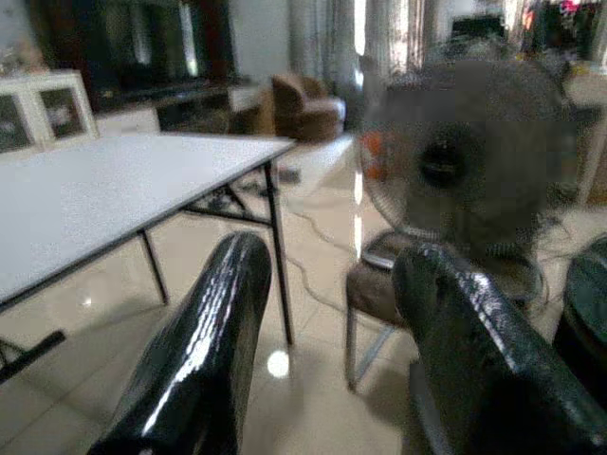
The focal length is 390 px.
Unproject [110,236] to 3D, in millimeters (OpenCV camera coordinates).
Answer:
(-282, 19, 560)

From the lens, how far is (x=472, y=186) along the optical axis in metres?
0.774

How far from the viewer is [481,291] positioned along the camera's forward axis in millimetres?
75

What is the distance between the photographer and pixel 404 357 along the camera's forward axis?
116.8 cm

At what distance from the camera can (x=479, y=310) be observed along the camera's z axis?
2.76 inches

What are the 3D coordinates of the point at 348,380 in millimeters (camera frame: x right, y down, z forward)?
(125, 434, 1061)

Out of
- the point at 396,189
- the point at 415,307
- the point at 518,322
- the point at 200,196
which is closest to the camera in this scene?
the point at 518,322

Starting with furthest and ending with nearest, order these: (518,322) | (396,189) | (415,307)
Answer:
(396,189)
(415,307)
(518,322)

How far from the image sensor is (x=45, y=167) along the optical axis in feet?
2.923

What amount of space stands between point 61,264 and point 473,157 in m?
0.722

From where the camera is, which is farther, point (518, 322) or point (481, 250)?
point (481, 250)

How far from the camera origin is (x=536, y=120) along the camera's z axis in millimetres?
717

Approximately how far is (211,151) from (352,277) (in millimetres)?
460

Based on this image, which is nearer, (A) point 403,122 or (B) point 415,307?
(B) point 415,307

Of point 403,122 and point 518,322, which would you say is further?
point 403,122

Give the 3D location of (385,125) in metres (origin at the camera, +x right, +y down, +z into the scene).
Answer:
(0.184, -0.219, 0.862)

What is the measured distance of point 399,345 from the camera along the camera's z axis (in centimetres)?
121.5

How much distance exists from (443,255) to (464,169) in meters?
0.729

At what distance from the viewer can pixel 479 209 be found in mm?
824

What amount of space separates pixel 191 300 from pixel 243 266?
16 mm

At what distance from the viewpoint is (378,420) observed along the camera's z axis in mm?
972

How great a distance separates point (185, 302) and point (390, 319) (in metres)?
0.846

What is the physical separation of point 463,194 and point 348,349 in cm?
49.3
